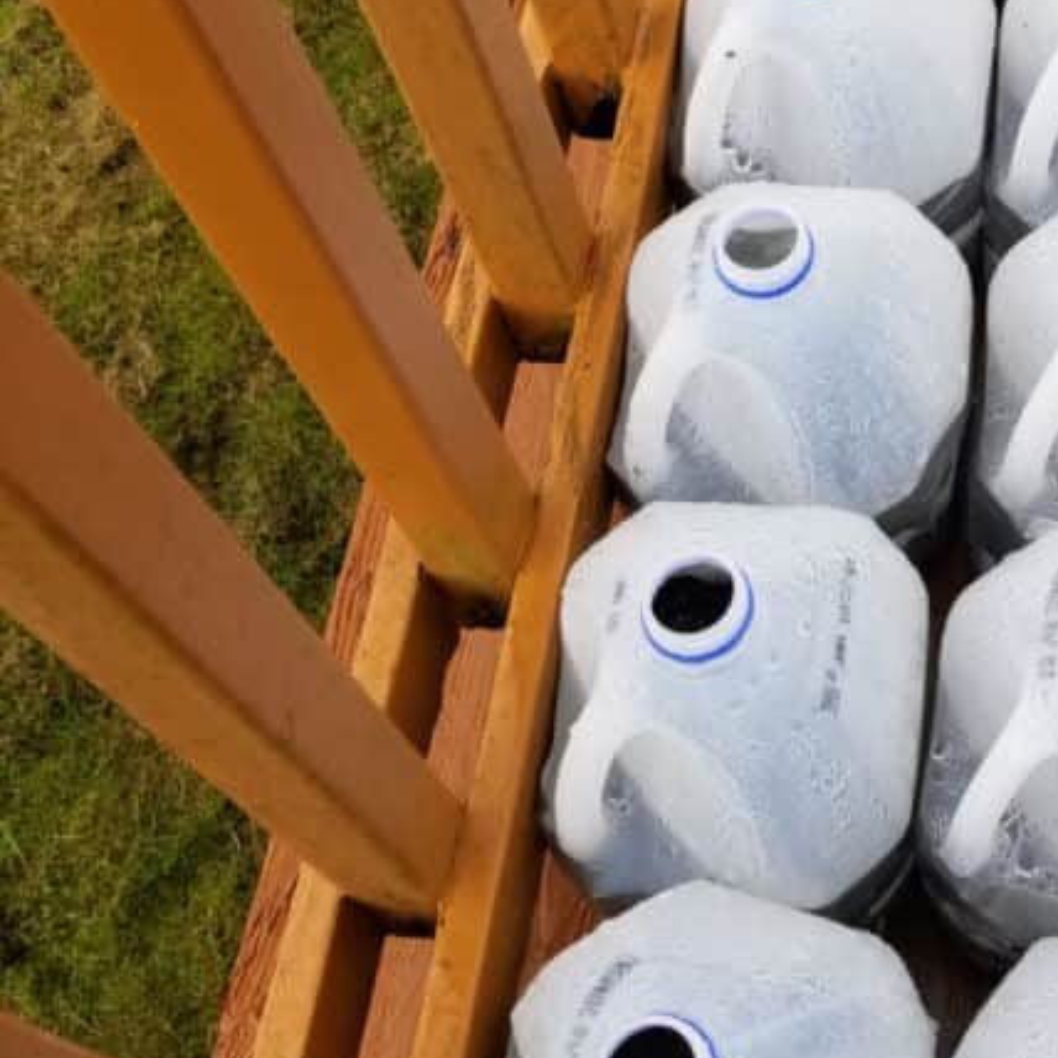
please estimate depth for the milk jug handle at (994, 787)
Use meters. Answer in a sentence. Looking through the camera, the milk jug handle at (994, 787) is about 1.121 meters away.
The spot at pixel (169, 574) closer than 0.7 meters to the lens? nope
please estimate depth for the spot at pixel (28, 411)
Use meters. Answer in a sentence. The distance between the lens and the spot at pixel (28, 411) is 0.859 meters.
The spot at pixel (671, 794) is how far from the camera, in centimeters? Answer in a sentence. The distance from the camera to the spot at pixel (671, 794) is 114.7 centimeters.
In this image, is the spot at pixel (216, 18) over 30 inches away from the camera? yep
